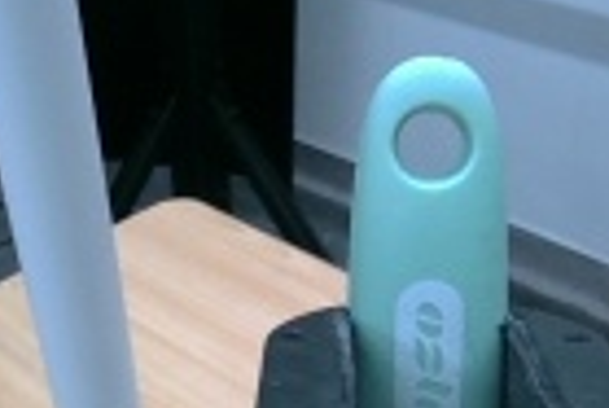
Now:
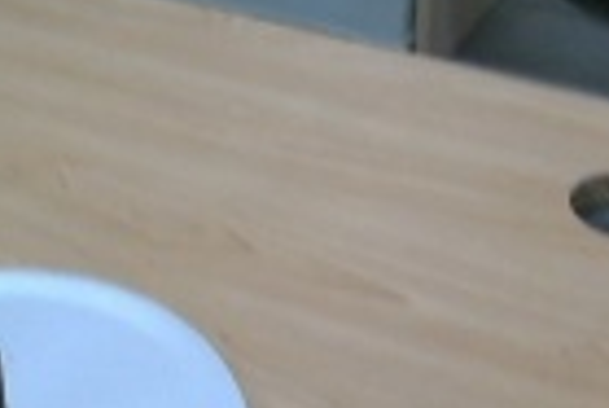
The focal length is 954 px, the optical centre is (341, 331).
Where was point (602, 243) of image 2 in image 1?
out of view
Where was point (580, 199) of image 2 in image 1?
out of view
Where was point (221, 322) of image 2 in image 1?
out of view
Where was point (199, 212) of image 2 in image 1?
out of view
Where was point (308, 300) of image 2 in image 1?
out of view
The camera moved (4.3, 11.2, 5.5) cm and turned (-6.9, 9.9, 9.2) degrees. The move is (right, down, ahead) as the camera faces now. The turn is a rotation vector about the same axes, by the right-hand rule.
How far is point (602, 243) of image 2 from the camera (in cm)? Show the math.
Match in image 1: out of view, so can't triangulate
Depth ≈ 40.3 cm
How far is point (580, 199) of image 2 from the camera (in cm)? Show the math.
Match in image 1: out of view, so can't triangulate
Depth ≈ 42.8 cm
